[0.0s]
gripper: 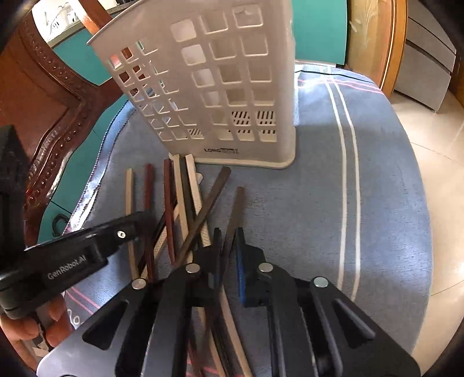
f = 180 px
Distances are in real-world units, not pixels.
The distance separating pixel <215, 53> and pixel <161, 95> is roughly 0.06 m.
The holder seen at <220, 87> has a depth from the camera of 0.10 m.
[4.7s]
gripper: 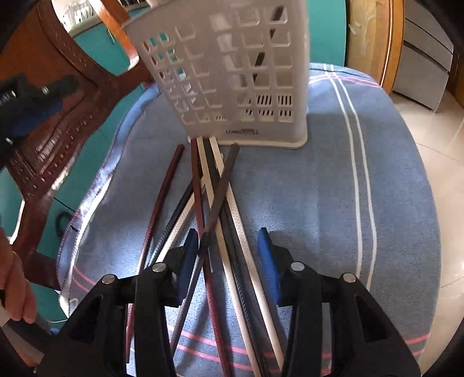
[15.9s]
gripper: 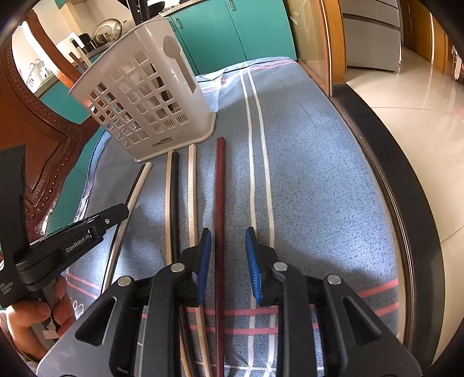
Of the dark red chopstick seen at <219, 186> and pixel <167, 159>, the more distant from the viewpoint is pixel <167, 159>.
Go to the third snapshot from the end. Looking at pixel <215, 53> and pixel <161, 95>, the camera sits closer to pixel <215, 53>.
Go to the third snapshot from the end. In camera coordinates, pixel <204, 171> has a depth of 0.17 m.
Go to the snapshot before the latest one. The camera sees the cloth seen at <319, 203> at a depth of 0.13 m.
